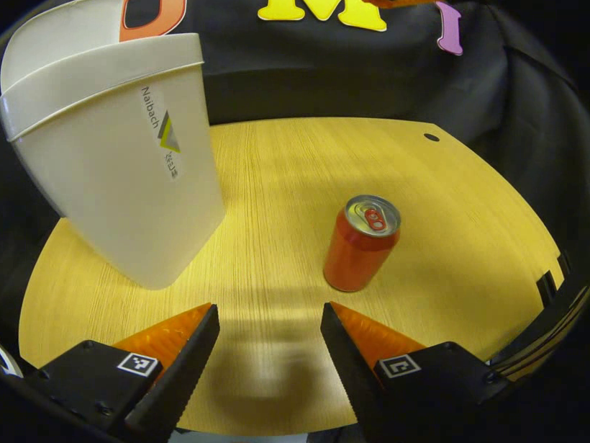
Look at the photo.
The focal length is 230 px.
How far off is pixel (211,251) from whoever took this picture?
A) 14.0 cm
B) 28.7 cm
B) 28.7 cm
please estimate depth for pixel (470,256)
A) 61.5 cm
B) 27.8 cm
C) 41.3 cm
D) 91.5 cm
B) 27.8 cm
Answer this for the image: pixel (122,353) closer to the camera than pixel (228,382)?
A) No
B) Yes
B) Yes
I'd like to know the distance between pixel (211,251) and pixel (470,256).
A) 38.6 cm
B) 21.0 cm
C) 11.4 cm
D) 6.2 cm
A) 38.6 cm
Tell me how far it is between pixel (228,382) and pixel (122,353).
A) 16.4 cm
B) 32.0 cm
A) 16.4 cm
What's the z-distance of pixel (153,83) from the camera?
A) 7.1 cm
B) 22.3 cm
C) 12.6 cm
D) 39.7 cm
C) 12.6 cm
